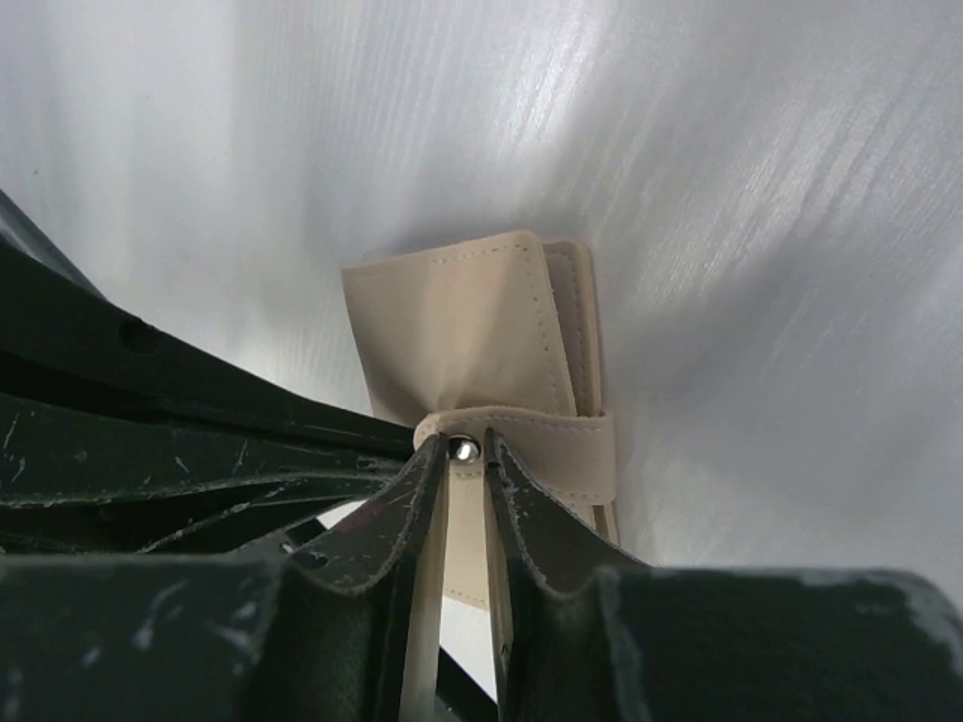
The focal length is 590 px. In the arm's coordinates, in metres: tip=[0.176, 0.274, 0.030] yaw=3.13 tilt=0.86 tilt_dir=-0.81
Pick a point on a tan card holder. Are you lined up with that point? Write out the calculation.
Tan card holder: at (476, 331)
Spot straight below the gripper: (471, 443)
Offset right in the picture: about -0.002 m
Offset up in the picture: about 0.028 m
Picture right, in the arm's axes = (cos(yaw), sin(yaw)) = (cos(3.13), sin(3.13)) = (-1.000, 0.012)
Picture up, in the arm's axes = (-sin(yaw), cos(yaw)) = (-0.012, -1.000)
Move = offset right * picture right + offset up * picture up = -0.002 * (-1.000, 0.012) + 0.028 * (-0.012, -1.000) = (0.002, -0.028) m
Goal = tip + move = (0.176, 0.274) + (0.002, -0.028) = (0.178, 0.246) m
Distance to move = sqrt(0.002^2 + (-0.028)^2) = 0.028 m
Lined up (within 0.02 m)? 0.028 >= 0.02, so no
